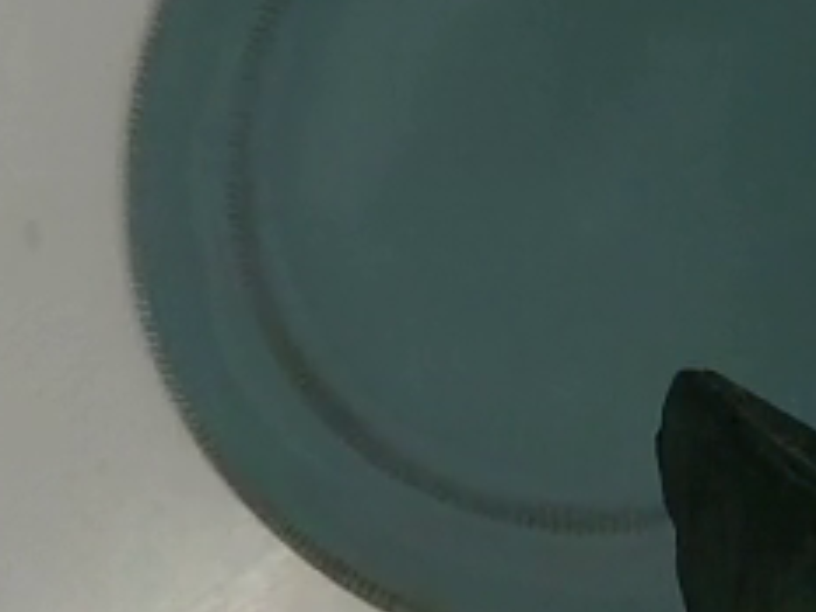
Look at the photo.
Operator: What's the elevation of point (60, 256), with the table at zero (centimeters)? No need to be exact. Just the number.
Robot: 0
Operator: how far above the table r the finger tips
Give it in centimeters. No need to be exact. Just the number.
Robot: 18
